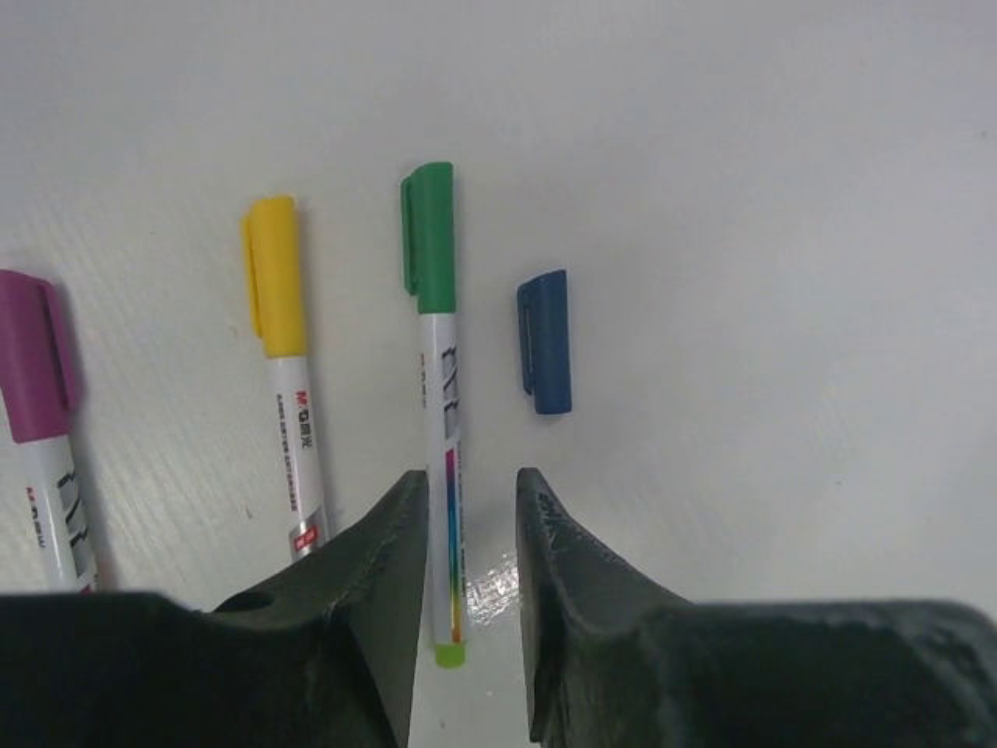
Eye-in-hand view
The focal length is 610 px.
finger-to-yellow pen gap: 8.4 centimeters
